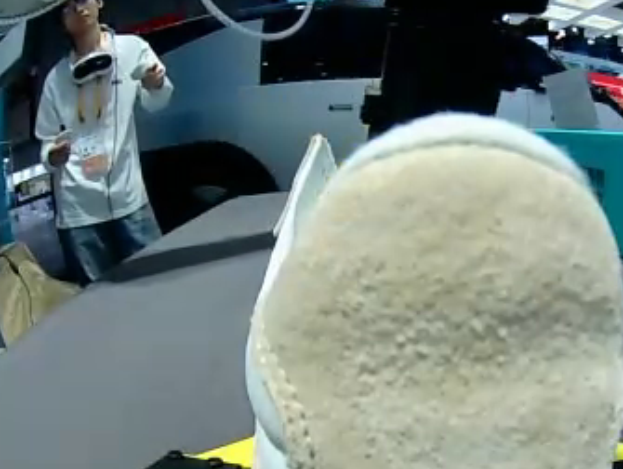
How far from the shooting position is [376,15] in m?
2.402

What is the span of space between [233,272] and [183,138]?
8.433 ft

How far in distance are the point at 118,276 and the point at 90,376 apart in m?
0.235

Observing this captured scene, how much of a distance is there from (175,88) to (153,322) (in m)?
2.785

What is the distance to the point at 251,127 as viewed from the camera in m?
2.599

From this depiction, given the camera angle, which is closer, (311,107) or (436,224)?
(436,224)

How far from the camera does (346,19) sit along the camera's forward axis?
8.058 feet

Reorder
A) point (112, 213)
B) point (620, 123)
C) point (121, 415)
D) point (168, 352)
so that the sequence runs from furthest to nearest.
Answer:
point (620, 123), point (112, 213), point (168, 352), point (121, 415)

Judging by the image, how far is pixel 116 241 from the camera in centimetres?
134.8

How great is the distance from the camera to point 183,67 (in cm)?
263.7

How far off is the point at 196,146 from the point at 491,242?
9.254 ft

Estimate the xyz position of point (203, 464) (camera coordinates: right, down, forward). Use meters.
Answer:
(-0.028, 0.049, 0.076)

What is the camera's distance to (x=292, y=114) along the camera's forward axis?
2.537 m

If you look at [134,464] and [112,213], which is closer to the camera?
[134,464]

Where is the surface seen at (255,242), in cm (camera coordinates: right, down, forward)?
(-7.3, 0.9, 51.0)

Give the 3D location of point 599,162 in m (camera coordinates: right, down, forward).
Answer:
(0.330, -0.099, 0.372)

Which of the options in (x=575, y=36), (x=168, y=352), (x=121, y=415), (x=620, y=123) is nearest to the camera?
(x=121, y=415)

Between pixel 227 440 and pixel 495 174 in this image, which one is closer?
pixel 495 174

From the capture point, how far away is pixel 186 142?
270.6 cm

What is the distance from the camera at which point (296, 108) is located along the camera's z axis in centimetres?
252.7

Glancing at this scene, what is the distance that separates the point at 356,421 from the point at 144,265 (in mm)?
484

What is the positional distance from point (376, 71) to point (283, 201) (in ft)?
6.576

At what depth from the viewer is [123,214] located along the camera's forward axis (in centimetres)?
133.5
